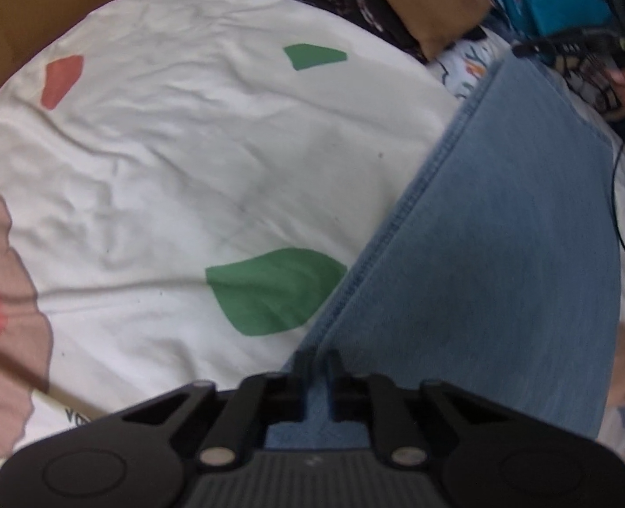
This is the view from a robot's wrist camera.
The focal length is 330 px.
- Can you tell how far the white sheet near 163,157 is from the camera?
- 0.167m
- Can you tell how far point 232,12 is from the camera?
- 0.230m
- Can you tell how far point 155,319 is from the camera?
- 0.136m
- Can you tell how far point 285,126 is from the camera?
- 0.190m
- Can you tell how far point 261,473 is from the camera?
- 0.051m
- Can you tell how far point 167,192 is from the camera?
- 0.160m
